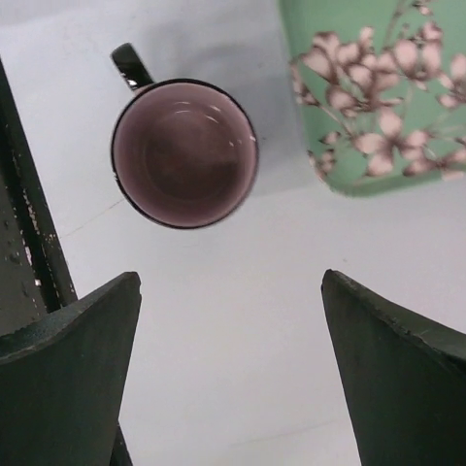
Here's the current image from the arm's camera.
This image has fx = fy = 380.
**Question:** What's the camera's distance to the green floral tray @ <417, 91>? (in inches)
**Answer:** Approximately 12.2 in

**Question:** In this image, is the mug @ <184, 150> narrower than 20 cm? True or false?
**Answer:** True

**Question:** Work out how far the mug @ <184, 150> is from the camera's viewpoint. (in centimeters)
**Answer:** Approximately 30.2 cm

